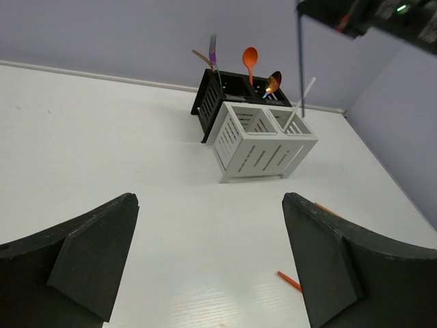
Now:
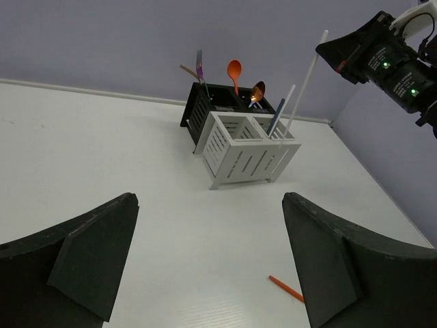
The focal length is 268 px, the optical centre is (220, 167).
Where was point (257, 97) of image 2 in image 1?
[273, 88]
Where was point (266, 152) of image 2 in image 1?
[280, 147]
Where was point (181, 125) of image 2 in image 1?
[192, 113]
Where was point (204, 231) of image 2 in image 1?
[213, 227]
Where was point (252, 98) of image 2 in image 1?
[267, 89]
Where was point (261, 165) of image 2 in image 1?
[274, 159]
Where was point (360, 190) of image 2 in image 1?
[374, 188]
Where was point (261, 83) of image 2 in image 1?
[278, 73]
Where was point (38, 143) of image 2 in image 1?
[45, 130]
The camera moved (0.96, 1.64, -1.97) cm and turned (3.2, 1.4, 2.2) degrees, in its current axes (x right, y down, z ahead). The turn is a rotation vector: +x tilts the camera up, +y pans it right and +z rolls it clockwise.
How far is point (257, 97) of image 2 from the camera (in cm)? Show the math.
Same point in image 1: (273, 88)
Lens distortion: small
Without the rotation = (273, 88) rotated by (-3.2, -1.4, -2.2) degrees = (263, 103)
Disparity in x = 263 − 257 = 6 px, too small to triangulate
Depth ≈ 67.5 cm
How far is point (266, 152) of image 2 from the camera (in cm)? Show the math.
Same point in image 1: (280, 147)
Lens distortion: small
Without the rotation = (280, 147) rotated by (-3.2, -1.4, -2.2) degrees = (272, 160)
Disparity in y = 160 − 152 = 8 px, too small to triangulate
Depth ≈ 55.8 cm
